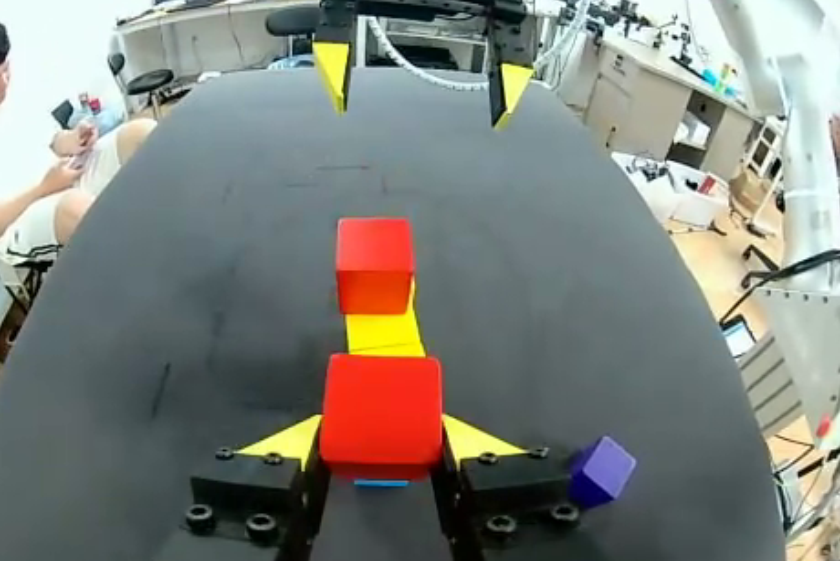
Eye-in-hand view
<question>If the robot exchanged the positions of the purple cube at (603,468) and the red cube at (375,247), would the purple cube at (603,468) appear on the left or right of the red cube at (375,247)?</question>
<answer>left</answer>
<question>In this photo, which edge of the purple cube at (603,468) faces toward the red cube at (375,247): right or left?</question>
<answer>left</answer>
